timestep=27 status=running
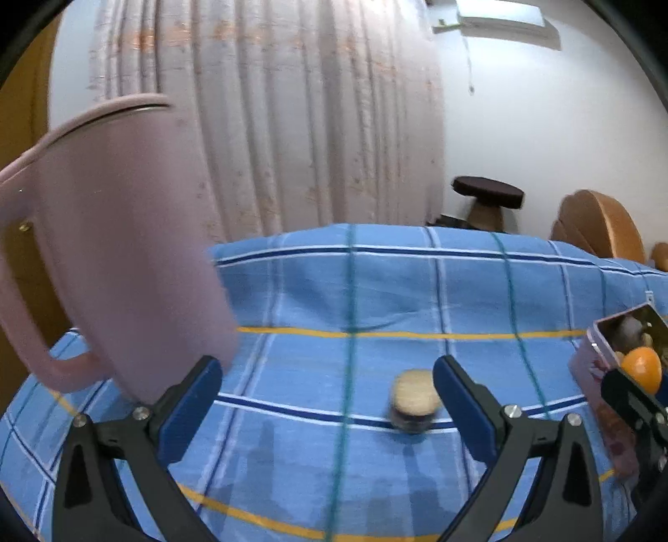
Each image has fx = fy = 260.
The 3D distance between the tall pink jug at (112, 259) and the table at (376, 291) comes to 0.200 m.
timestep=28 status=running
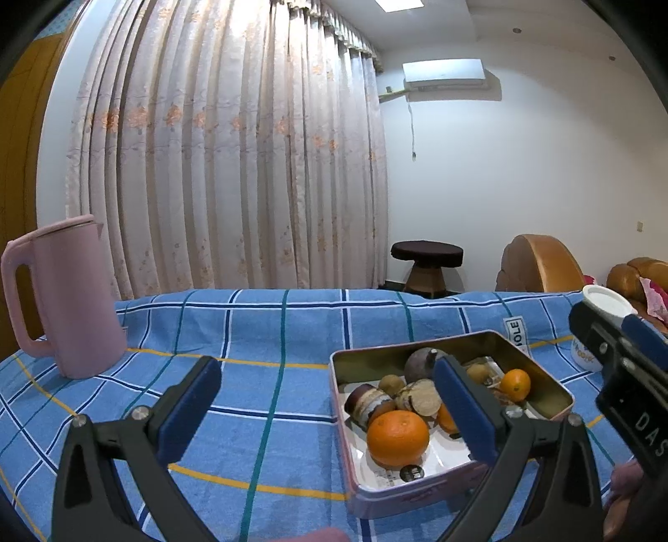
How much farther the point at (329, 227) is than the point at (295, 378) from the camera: 1.459 m.
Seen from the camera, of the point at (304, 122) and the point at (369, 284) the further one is the point at (369, 284).
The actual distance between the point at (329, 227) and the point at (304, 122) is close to 0.731 m.
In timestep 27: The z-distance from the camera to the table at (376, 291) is 0.220 m.
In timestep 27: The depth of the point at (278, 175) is 0.964 m.
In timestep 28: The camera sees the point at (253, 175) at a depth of 1.155 m.
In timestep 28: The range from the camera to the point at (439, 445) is 0.165 m.
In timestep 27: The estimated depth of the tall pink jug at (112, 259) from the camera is 0.106 m.
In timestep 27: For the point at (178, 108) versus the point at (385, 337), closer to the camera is the point at (385, 337).
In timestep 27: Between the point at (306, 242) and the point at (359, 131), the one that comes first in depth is the point at (306, 242).
